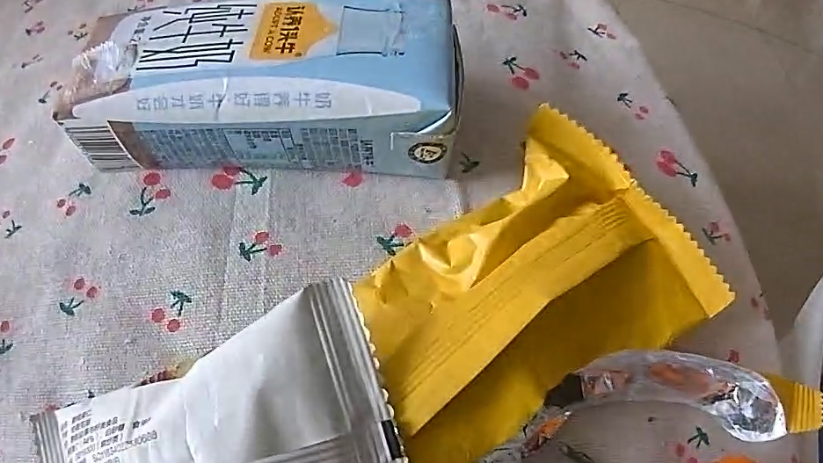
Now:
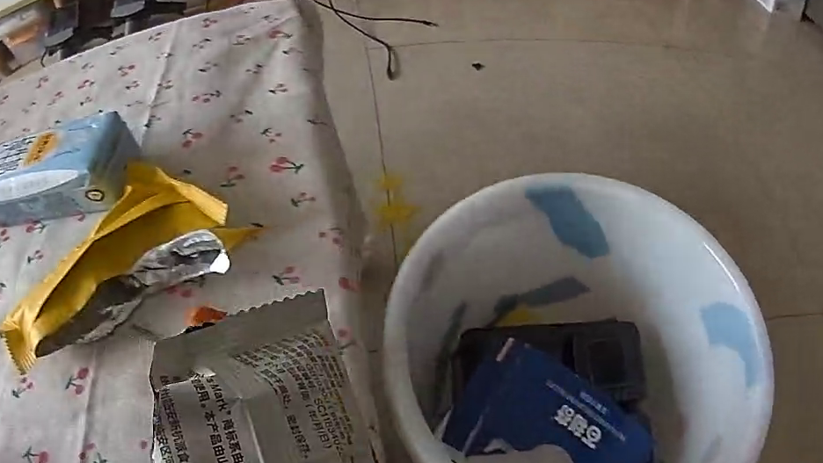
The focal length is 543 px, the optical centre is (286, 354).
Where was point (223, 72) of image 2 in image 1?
out of view
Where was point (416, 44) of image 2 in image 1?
out of view
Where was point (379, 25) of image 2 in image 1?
out of view
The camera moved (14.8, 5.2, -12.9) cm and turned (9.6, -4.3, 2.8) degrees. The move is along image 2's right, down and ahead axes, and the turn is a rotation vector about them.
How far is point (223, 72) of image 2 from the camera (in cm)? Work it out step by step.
In image 1: out of view, so can't triangulate
Depth by eye ≈ 33.0 cm
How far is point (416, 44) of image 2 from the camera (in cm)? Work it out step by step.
In image 1: out of view, so can't triangulate
Depth by eye ≈ 80.7 cm
